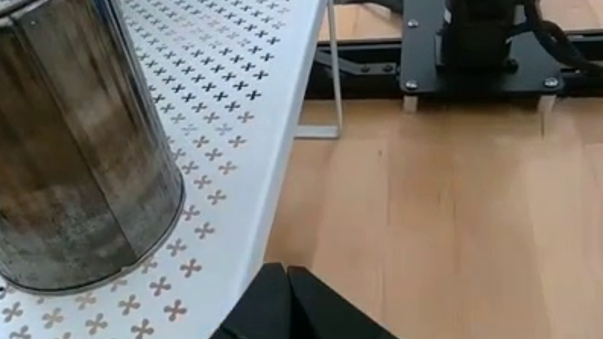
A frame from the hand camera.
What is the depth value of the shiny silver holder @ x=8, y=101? 11.4 centimeters
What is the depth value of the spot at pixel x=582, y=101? 43.4 centimeters
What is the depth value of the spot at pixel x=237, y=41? 26.1 centimeters
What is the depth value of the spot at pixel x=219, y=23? 28.0 centimeters
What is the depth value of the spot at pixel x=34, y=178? 12.6 centimeters
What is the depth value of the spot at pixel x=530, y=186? 37.2 centimeters
